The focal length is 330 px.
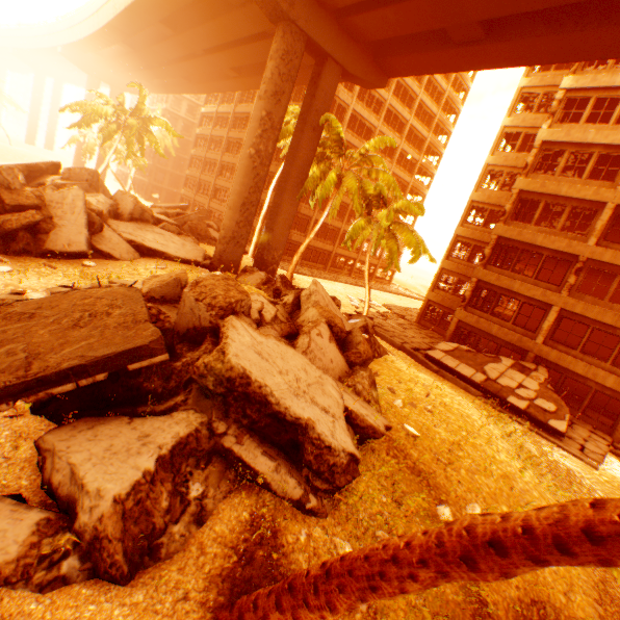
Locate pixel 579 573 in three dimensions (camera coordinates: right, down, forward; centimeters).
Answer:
(651, 635, 807)

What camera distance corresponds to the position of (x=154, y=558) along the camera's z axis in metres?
3.94

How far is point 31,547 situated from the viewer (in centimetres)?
359

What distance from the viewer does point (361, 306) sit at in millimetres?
28893

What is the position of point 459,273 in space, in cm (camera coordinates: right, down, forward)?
(1265, -313, 2799)

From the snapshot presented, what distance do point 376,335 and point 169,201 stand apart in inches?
2303

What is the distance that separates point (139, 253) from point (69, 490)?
14.9m

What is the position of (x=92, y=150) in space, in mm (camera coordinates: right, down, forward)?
(-26917, -19743, 41065)

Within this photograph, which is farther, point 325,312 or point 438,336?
point 438,336

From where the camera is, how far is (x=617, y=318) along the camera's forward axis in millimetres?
17087

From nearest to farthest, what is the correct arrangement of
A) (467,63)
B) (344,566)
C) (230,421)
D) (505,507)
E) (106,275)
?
(344,566) → (230,421) → (505,507) → (106,275) → (467,63)

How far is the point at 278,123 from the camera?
18311 mm

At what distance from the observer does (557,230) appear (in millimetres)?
19333

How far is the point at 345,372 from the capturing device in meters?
10.3

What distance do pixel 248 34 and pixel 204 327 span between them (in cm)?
2451

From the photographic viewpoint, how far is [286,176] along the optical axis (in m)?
20.3

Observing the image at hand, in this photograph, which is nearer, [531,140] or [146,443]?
[146,443]

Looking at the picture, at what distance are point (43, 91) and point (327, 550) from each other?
85.8 metres

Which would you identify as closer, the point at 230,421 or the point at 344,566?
the point at 344,566

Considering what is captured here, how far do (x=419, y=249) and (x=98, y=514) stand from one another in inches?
689

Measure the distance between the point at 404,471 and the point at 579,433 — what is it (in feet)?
47.8

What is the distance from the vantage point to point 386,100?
3726 centimetres

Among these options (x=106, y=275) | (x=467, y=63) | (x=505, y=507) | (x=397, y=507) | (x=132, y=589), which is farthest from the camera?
(x=467, y=63)
